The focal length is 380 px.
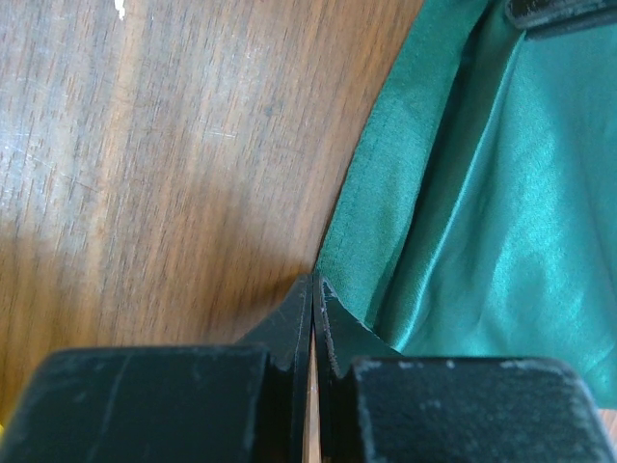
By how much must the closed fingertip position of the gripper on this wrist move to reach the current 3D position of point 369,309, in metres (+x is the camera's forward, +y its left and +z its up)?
(0.016, -0.025, -0.013)

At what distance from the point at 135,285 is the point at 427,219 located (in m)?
0.115

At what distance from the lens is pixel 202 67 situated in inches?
4.84

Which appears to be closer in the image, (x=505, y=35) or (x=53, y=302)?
(x=53, y=302)

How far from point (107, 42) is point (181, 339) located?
10.0cm

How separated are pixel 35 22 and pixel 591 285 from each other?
0.893 feet

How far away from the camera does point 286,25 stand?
0.429ft

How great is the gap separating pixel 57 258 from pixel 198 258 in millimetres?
43

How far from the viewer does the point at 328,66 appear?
0.139 metres

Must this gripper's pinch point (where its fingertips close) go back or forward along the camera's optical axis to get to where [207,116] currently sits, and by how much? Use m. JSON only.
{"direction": "back", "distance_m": 0.023}

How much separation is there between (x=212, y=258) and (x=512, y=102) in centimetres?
14.2

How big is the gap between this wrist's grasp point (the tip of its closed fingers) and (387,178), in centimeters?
5.2

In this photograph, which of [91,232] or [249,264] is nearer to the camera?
[91,232]

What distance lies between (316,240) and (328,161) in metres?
0.031

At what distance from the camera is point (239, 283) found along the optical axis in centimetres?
14.3

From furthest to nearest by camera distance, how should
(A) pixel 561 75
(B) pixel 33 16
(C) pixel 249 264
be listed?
(A) pixel 561 75
(C) pixel 249 264
(B) pixel 33 16

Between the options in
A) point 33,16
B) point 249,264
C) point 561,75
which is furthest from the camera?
point 561,75

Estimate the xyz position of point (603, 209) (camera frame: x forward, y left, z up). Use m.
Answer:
(0.204, -0.156, 0.015)

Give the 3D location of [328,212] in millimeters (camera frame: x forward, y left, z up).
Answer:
(152, -5, 10)

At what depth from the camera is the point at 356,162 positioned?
151 millimetres

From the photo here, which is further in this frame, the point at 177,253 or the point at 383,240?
the point at 383,240

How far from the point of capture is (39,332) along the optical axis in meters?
0.119

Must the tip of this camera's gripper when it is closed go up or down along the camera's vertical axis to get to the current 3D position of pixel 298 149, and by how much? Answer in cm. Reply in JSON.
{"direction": "up", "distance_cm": 5.1}

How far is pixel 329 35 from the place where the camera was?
0.450 ft

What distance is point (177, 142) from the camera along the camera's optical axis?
4.91 inches

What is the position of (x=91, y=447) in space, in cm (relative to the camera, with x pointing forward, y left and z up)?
(2.9, 1.7, -1.6)

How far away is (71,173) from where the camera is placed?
11.4 cm
